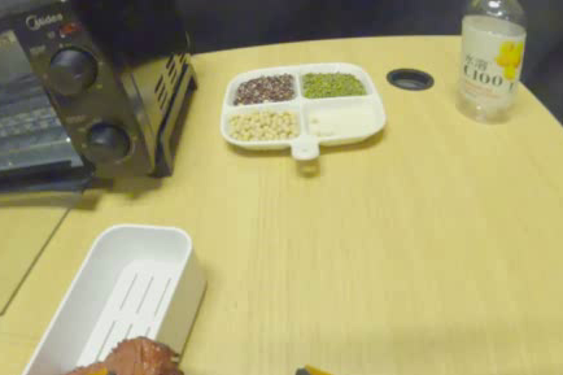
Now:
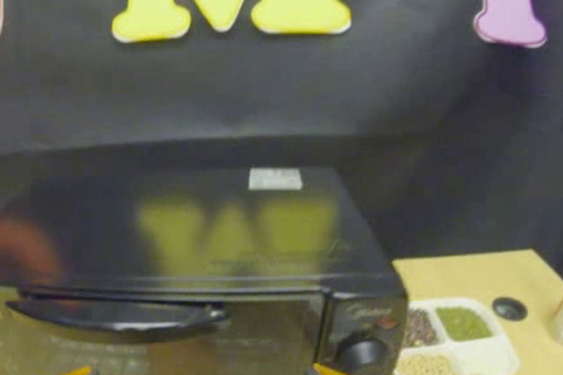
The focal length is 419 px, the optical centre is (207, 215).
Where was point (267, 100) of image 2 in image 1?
out of view
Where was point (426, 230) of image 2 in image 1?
[337, 18]
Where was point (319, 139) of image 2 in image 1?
out of view
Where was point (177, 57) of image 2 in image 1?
out of view
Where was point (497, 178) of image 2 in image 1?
out of view
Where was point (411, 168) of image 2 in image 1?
out of view
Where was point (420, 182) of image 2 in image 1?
out of view
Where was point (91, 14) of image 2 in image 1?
out of view
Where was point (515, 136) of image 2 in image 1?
out of view
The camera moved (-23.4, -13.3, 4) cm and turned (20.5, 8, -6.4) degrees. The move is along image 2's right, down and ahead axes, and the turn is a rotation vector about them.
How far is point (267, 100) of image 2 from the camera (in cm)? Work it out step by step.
In image 1: out of view, so can't triangulate
Depth ≈ 60.4 cm
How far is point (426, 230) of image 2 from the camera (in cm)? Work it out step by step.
In image 1: (337, 18)
Lens distortion: too large to triangulate
Depth ≈ 67.3 cm
